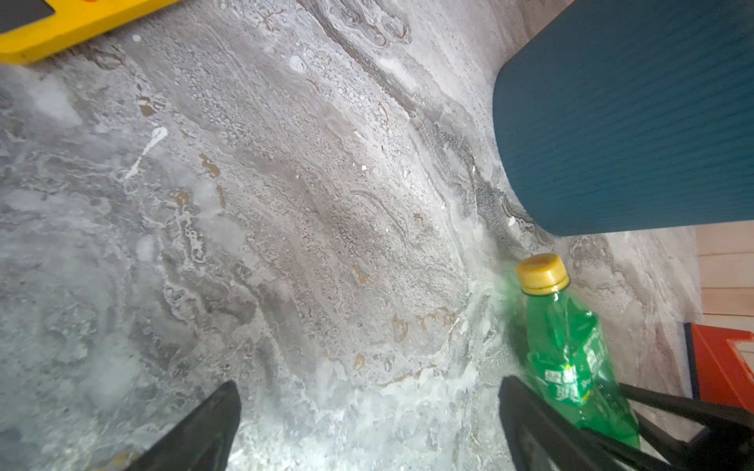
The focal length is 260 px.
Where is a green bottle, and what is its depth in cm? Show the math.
Position in the image: (571, 373)
Opposite edges: (528, 373), (605, 344)
Span in pixels = √((605 - 528)² + (373 - 344)²) = 82 px
Real span ≈ 6.0 cm
Distance from the camera = focal length × real span / span in pixels = 260 × 6.0 / 82 = 19.0 cm
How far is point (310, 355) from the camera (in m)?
0.144
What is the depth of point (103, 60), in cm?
11.7
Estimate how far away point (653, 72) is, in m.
0.158
